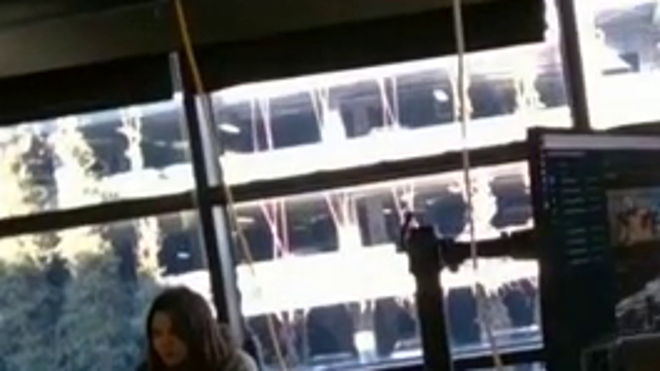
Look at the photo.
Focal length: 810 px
camera proximity the spot at pixel <108, 18> vs the spot at pixel <546, 339> = spot at pixel <546, 339>
camera proximity the spot at pixel <305, 90> vs the spot at pixel <658, 255> = spot at pixel <658, 255>
the spot at pixel <633, 23> z-depth (metres) = 3.19
